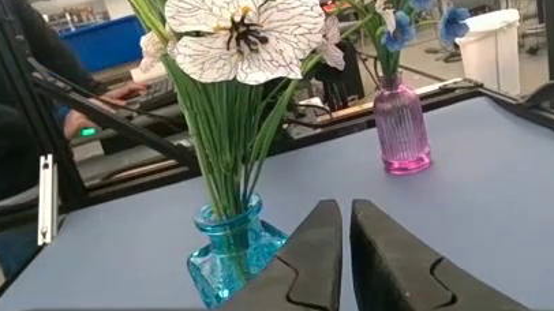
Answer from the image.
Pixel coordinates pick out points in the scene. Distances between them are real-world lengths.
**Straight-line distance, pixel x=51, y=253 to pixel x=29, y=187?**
339 mm

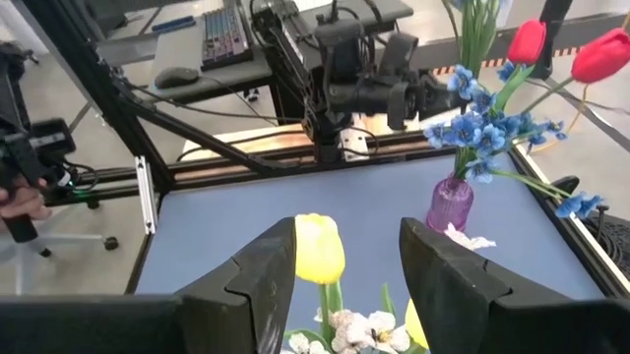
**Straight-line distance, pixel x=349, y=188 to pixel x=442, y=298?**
578 mm

